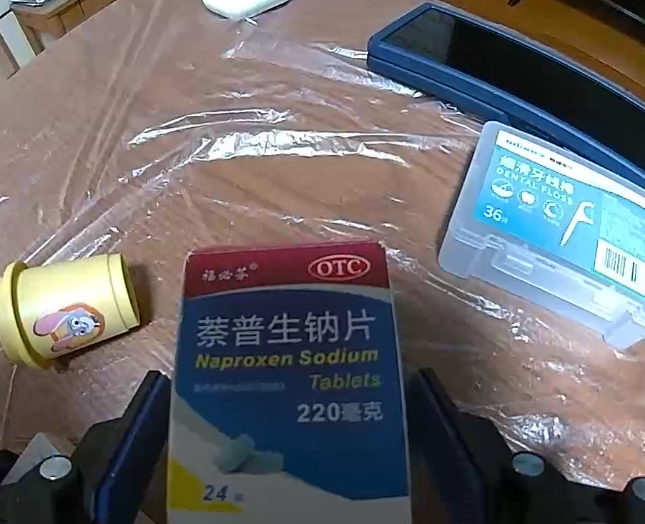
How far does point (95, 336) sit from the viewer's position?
12.0 cm

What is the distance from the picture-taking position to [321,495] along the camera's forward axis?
0.237 ft

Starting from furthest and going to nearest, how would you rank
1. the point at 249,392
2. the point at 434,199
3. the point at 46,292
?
the point at 434,199 > the point at 46,292 > the point at 249,392

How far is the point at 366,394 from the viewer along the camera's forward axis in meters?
0.082

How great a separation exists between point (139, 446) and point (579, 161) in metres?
0.160

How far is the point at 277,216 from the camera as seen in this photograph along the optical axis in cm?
15.5

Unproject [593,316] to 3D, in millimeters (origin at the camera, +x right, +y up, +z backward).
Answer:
(87, -17, -121)

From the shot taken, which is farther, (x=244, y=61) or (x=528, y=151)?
(x=244, y=61)

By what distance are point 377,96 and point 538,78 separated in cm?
7.7

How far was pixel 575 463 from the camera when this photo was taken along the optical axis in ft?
0.356

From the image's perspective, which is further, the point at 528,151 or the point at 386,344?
the point at 528,151

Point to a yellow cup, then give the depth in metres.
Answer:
(64, 317), 0.112 metres

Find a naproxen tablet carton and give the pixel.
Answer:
[289,435]

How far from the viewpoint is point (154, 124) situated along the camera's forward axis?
184 millimetres

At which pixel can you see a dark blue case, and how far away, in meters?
(522, 92), 0.166 meters

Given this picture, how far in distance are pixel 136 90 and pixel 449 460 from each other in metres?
0.211

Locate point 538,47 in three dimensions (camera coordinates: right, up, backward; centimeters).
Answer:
(11.2, 11.0, -18.8)

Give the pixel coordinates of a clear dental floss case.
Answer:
(558, 235)

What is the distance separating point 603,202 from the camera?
0.415ft

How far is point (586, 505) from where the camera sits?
0.064m

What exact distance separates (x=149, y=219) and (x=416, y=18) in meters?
0.162
